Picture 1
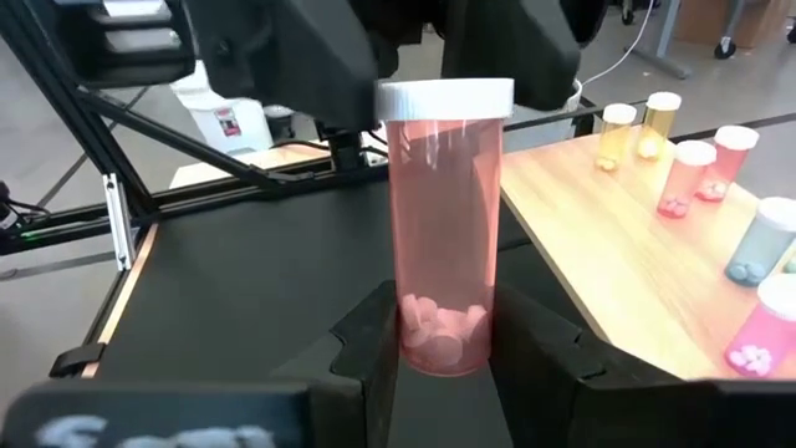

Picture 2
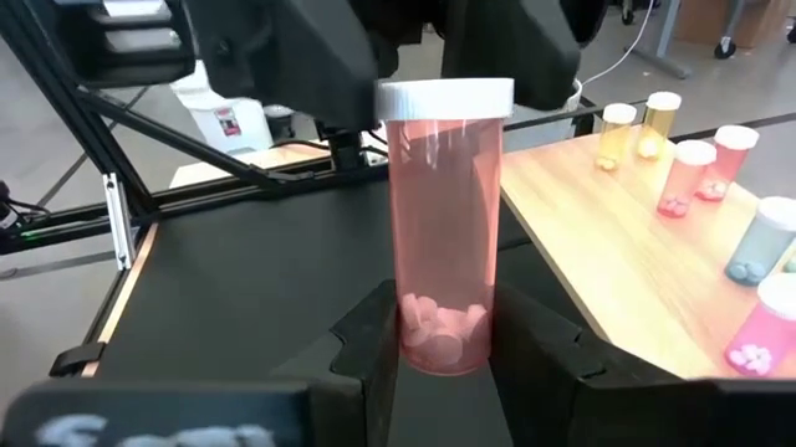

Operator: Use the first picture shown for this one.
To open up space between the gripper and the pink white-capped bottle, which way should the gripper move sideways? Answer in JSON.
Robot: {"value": "left"}
